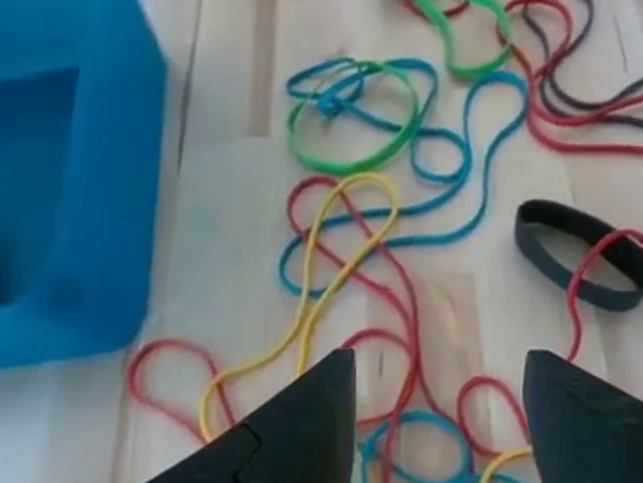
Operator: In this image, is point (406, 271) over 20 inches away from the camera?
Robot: no
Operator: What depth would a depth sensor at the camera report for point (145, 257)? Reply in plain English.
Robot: The range from the camera to point (145, 257) is 10.1 inches.
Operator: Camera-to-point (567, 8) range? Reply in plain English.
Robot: The camera's distance to point (567, 8) comes out to 10.6 inches.
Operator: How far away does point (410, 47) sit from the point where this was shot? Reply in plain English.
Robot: The range from the camera to point (410, 47) is 11.1 inches.
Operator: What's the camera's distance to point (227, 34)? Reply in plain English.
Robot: In this image, the depth of point (227, 34) is roughly 12.5 inches.
